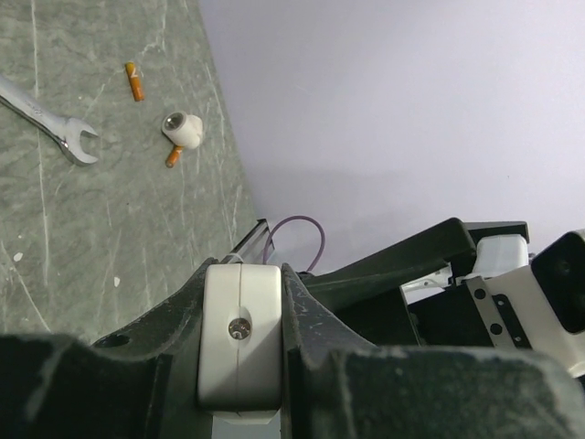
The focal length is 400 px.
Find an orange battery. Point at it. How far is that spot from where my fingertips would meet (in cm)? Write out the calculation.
Where the fingertips would meet: pixel (251, 268), depth ≈ 14.9 cm
Orange battery: pixel (132, 73), depth ≈ 46.4 cm
Forward = object depth − fingertip depth = 46.4 − 14.9 = 31.5 cm
Right of the fingertips ≈ -15.3 cm
Down from the fingertips ≈ -19.3 cm
Distance = √(forward² + right² + down²) = √(31.5² + (-15.3)² + (-19.3)²) = 40.0 cm
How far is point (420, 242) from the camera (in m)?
0.221
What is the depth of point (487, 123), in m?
0.666
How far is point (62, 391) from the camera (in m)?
0.041
